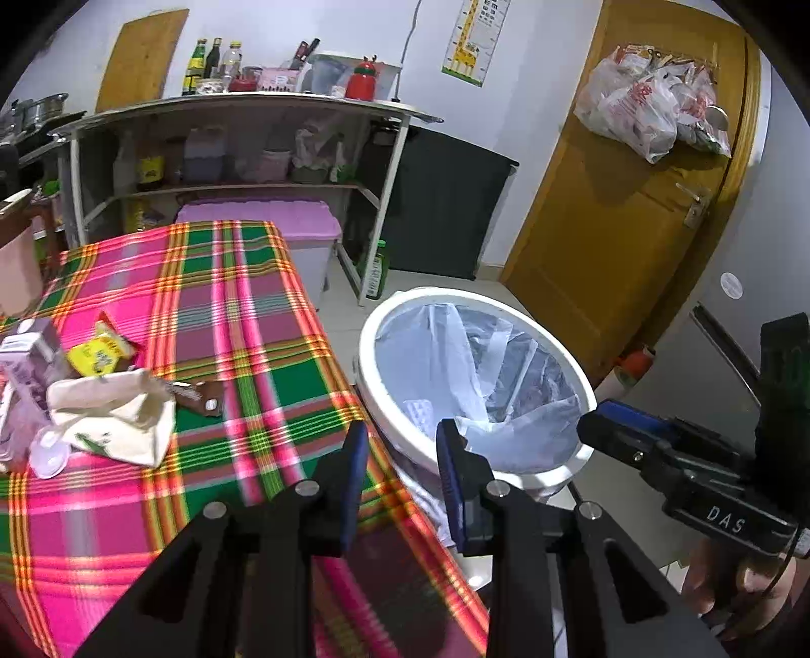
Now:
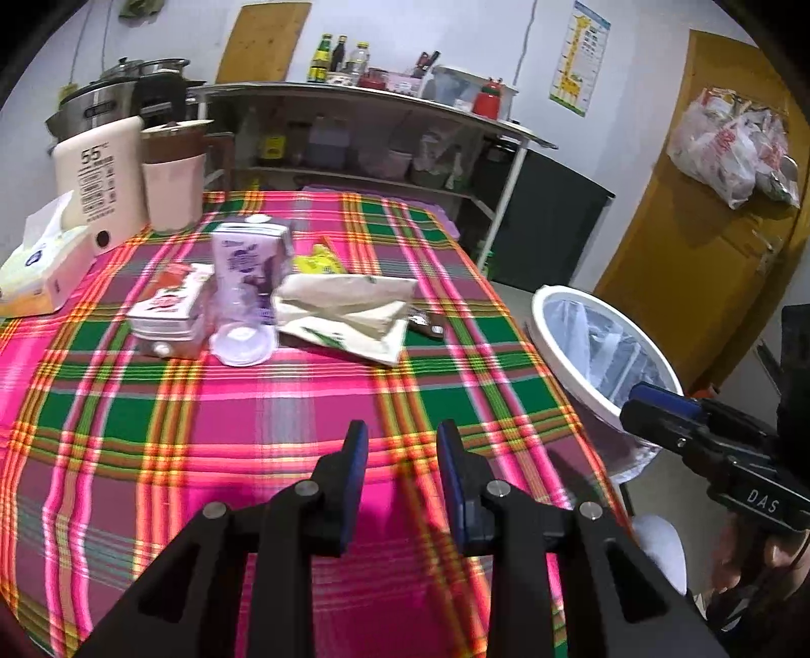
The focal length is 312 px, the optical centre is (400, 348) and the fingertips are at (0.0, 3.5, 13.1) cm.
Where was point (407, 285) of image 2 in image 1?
[138, 378]
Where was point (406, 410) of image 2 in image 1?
[170, 519]
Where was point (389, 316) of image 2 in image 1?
[135, 413]
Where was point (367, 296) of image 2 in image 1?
[112, 395]
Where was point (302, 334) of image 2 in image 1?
[75, 443]
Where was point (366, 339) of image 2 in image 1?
[134, 435]
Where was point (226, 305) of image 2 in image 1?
[33, 412]
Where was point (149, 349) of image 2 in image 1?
out of view
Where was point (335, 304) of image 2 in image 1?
[95, 405]
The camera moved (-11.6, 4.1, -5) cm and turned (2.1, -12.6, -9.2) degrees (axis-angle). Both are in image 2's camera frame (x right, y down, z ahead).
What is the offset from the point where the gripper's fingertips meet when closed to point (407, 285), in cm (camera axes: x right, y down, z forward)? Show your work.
In image 1: (138, 378)
Lens distortion: too large to triangulate
Depth ~ 19.8 cm
Right of the camera = (x - centre x) * depth / focal length = (407 - 400) * 19.8 / 312 = 0.4 cm
Down from the camera = (y - centre y) * depth / focal length = (285 - 348) * 19.8 / 312 = -4.0 cm
From the fingertips = (right, down, depth) - fingertips = (0.4, -4.0, 19.8) - (0.0, 3.5, 13.1) = (0.4, -7.5, 6.7) cm
Is that point where the fingertips would close? no
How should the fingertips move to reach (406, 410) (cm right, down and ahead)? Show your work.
In image 1: (170, 519)
Lens distortion: too large to triangulate
Depth ~ 19.0 cm
Right of the camera = (x - centre x) * depth / focal length = (406 - 400) * 19.0 / 312 = 0.4 cm
Down from the camera = (y - centre y) * depth / focal length = (410 - 348) * 19.0 / 312 = 3.8 cm
From the fingertips = (right, down, depth) - fingertips = (0.4, 3.8, 19.0) - (0.0, 3.5, 13.1) = (0.4, 0.3, 5.9) cm
Is that point where the fingertips would close? no
